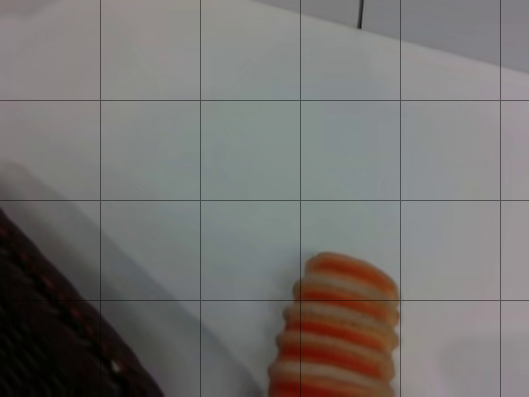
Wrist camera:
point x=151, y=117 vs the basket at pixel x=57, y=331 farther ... Point x=151, y=117.
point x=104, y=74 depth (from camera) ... 0.427 m.
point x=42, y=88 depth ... 0.422 m.
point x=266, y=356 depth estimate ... 0.283 m.
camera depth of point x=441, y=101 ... 0.384 m.
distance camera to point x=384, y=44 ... 0.425 m.
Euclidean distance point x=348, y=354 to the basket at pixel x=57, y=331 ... 0.132 m.
